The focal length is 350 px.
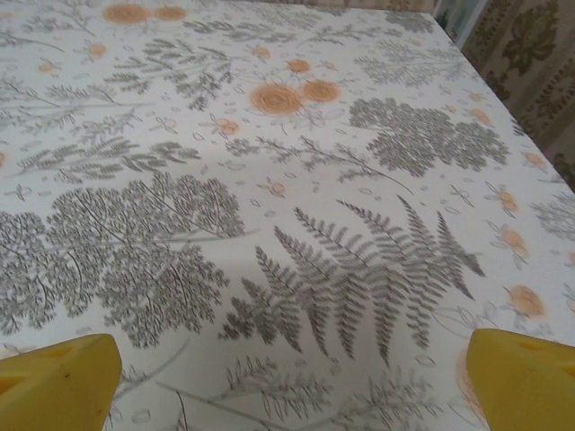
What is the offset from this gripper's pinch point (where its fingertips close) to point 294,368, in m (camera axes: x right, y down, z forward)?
(0.001, 0.036, 0.071)

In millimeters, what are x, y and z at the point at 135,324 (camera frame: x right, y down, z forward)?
(-74, 52, 166)

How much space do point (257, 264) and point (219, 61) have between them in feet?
0.655

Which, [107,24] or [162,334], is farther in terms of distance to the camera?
[107,24]

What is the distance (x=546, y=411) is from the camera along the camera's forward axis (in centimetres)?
6.7

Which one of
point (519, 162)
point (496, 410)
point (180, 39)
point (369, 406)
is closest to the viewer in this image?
point (496, 410)

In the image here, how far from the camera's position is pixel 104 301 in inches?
6.72

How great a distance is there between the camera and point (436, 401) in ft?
0.534

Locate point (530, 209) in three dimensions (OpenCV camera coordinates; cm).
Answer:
(17.0, -0.4, 24.6)

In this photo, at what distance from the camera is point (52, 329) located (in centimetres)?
16.0

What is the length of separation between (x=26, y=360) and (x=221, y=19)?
1.163ft

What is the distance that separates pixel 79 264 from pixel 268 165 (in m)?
0.125

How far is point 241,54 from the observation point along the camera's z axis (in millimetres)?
315

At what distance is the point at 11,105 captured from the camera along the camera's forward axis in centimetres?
24.1

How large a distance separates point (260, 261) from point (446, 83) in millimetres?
263

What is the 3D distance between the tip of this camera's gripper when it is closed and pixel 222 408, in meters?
0.080

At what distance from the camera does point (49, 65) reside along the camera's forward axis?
271 mm

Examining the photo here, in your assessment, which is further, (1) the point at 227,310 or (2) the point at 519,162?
(2) the point at 519,162

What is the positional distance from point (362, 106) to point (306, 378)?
8.56 inches

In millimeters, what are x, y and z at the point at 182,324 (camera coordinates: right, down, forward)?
(-52, 53, 169)

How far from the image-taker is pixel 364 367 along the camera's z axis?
0.168m

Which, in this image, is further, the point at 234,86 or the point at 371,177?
the point at 234,86

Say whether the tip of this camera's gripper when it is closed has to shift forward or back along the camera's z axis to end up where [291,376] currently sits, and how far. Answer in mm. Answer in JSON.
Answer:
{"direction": "forward", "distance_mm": 68}

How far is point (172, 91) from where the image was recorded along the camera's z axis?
272mm

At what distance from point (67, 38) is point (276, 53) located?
7.04 inches

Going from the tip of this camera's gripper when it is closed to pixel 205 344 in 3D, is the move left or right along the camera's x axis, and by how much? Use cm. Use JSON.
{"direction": "left", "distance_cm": 4.1}

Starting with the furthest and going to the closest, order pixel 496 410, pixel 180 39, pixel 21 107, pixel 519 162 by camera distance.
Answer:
pixel 180 39 > pixel 519 162 > pixel 21 107 > pixel 496 410
